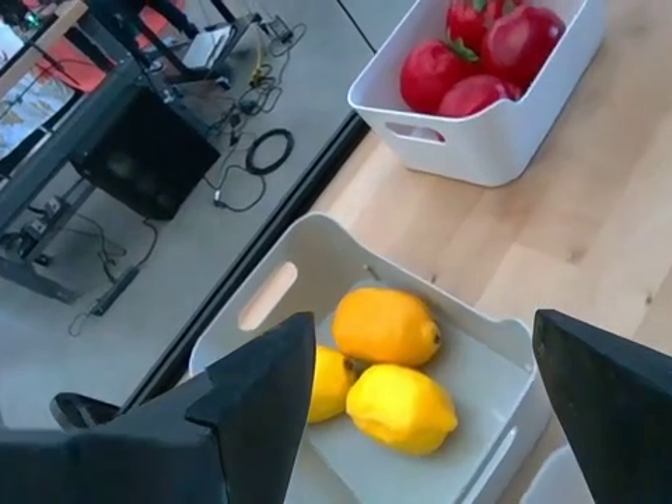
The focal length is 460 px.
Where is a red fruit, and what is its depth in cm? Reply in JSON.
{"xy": [438, 63], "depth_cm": 36.1}
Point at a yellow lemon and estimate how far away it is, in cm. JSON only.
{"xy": [401, 410], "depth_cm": 25.3}
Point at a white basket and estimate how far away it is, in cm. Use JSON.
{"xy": [482, 154], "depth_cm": 32.2}
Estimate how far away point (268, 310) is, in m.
0.34
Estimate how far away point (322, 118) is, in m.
2.24
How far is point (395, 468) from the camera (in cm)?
27.9
